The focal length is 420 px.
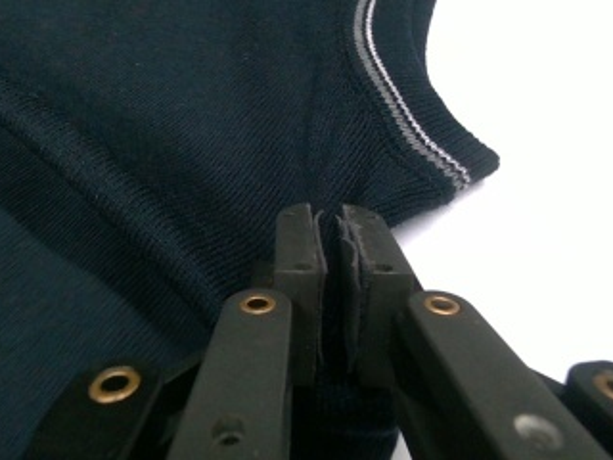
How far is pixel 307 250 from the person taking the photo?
3.49 inches

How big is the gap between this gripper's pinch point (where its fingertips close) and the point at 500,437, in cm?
7.0

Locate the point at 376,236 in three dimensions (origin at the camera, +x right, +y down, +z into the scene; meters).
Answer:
(0.016, 0.002, 0.096)

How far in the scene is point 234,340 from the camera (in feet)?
0.211

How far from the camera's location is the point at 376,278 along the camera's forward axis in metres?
0.081

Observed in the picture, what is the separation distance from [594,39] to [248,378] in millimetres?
230

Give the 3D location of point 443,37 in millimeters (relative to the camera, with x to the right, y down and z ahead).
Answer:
(64, -90, 195)

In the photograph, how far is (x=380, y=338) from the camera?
3.37 inches

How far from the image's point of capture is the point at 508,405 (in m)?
0.052

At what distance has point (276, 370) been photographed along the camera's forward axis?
0.058 metres

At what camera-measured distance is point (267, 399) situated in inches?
2.07

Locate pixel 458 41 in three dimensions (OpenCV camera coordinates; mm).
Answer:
(70, -87, 194)

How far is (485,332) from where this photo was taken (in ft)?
0.217

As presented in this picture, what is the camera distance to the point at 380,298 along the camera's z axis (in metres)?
0.082

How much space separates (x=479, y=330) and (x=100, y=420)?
0.184 feet

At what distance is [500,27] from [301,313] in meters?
0.188

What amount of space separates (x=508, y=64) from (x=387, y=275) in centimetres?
15.4

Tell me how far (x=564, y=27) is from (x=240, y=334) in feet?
0.730

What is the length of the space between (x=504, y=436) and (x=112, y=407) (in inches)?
1.90
